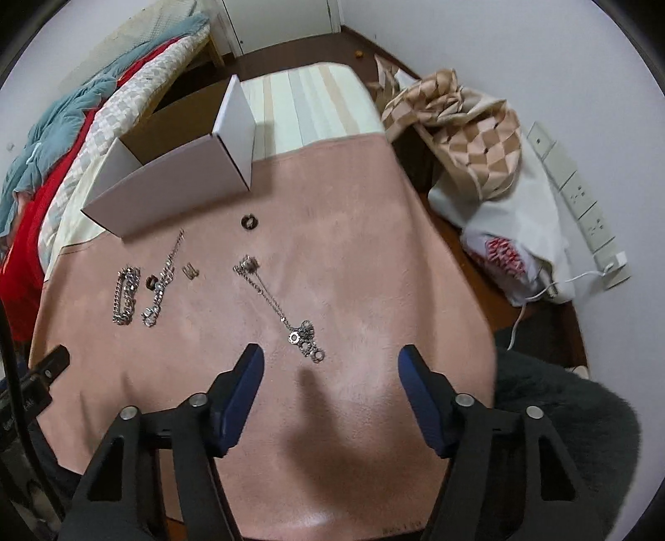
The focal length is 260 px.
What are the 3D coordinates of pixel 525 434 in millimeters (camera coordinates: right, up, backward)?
(59, -46, -50)

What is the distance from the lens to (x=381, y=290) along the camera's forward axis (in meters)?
0.171

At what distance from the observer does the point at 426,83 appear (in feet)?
1.509

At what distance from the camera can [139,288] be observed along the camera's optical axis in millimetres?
199

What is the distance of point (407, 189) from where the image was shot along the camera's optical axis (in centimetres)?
20.7

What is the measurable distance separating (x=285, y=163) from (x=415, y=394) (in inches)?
8.58

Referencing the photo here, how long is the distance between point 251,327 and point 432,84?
0.667 metres

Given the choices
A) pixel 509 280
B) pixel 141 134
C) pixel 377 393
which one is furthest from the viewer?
pixel 509 280

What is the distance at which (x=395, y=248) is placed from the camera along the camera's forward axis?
18.0 cm

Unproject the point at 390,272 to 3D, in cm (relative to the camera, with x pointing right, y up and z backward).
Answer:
(4.2, 0.7, -17.4)

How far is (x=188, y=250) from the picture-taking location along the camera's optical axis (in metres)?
0.203

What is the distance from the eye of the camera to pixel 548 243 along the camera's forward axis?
38.8 centimetres

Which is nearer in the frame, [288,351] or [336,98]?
[288,351]

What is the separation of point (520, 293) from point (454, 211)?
26.5 centimetres

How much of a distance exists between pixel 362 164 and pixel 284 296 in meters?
0.134

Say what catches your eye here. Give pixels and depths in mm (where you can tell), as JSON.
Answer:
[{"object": "bench", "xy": [353, 233], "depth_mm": 188}, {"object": "slim sparkly silver bracelet", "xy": [161, 279]}, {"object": "white cardboard box", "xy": [174, 183], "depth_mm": 181}, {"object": "small dark ring", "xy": [249, 222]}, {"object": "thin silver pendant necklace", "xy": [294, 338]}]

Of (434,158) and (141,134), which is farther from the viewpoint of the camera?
(434,158)

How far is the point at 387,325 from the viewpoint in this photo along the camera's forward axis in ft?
0.533
